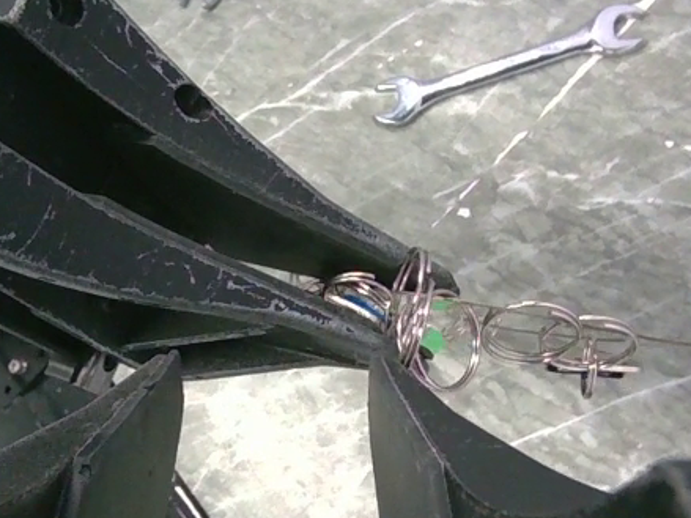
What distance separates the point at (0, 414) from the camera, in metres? 0.502
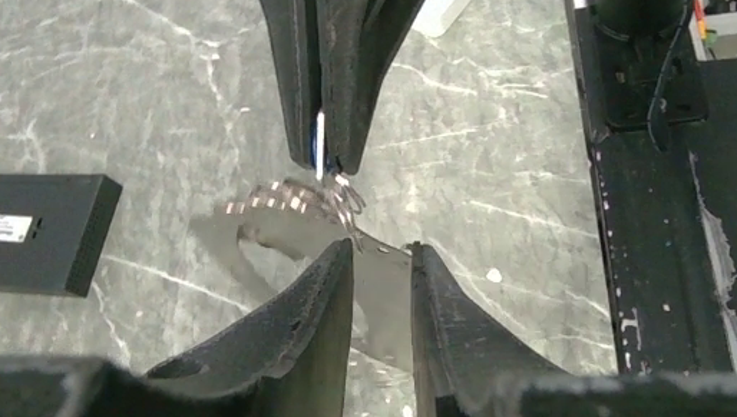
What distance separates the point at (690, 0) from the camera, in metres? 0.373
